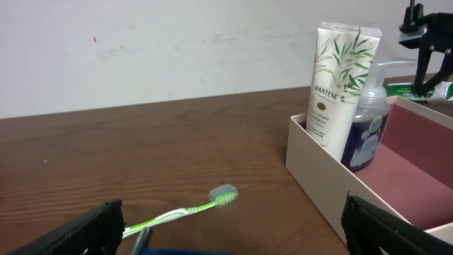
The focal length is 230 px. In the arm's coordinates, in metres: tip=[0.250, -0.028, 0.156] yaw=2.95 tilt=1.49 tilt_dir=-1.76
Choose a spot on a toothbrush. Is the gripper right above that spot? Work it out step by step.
Toothbrush: pixel (224, 194)
Going straight down, the gripper lands: below the image
Gap right in the image ≈ -0.010 m
Gap up in the image ≈ 0.162 m
Image right, in the arm's axes = (cos(yaw), sin(yaw)) = (cos(2.95), sin(2.95)) = (-0.982, 0.190)
Image up, in the arm's axes = (-sin(yaw), cos(yaw)) = (-0.190, -0.982)
Move = gap right × image right + gap up × image up = -0.010 × (-0.982, 0.190) + 0.162 × (-0.190, -0.982) = (-0.021, -0.161) m
New position = tip + move = (0.250, -0.028) + (-0.021, -0.161) = (0.229, -0.189) m
Length of the move = √((-0.021)² + (-0.161)²) = 0.162 m
Lined up (within 0.02 m)? 0.162 ≥ 0.02, so no
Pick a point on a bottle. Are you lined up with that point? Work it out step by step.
Bottle: pixel (373, 107)
Going straight down, the gripper lands: below the image
Gap right in the image ≈ 0.189 m
Gap up in the image ≈ 0.207 m
Image right, in the arm's axes = (cos(yaw), sin(yaw)) = (cos(2.95), sin(2.95)) = (-0.982, 0.190)
Image up, in the arm's axes = (-sin(yaw), cos(yaw)) = (-0.190, -0.982)
Move = gap right × image right + gap up × image up = 0.189 × (-0.982, 0.190) + 0.207 × (-0.190, -0.982) = (-0.225, -0.167) m
New position = tip + move = (0.250, -0.028) + (-0.225, -0.167) = (0.025, -0.195) m
Length of the move = √((-0.225)² + (-0.167)²) = 0.280 m
Lined up (within 0.02 m)? 0.280 ≥ 0.02, so no
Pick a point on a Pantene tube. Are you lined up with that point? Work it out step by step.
Pantene tube: pixel (347, 44)
Going straight down, the gripper lands: below the image
Gap right in the image ≈ 0.128 m
Gap up in the image ≈ 0.190 m
Image right, in the arm's axes = (cos(yaw), sin(yaw)) = (cos(2.95), sin(2.95)) = (-0.982, 0.190)
Image up, in the arm's axes = (-sin(yaw), cos(yaw)) = (-0.190, -0.982)
Move = gap right × image right + gap up × image up = 0.128 × (-0.982, 0.190) + 0.190 × (-0.190, -0.982) = (-0.162, -0.162) m
New position = tip + move = (0.250, -0.028) + (-0.162, -0.162) = (0.088, -0.190) m
Length of the move = √((-0.162)² + (-0.162)²) = 0.229 m
Lined up (within 0.02 m)? 0.229 ≥ 0.02, so no
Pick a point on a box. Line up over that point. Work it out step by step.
Box: pixel (403, 183)
Going straight down, the gripper lands: below the image
Gap right in the image ≈ 0.247 m
Gap up in the image ≈ 0.175 m
Image right, in the arm's axes = (cos(yaw), sin(yaw)) = (cos(2.95), sin(2.95)) = (-0.982, 0.190)
Image up, in the arm's axes = (-sin(yaw), cos(yaw)) = (-0.190, -0.982)
Move = gap right × image right + gap up × image up = 0.247 × (-0.982, 0.190) + 0.175 × (-0.190, -0.982) = (-0.276, -0.125) m
New position = tip + move = (0.250, -0.028) + (-0.276, -0.125) = (-0.026, -0.153) m
Length of the move = √((-0.276)² + (-0.125)²) = 0.303 m
Lined up already (within 0.02 m)? 0.303 ≥ 0.02, so no
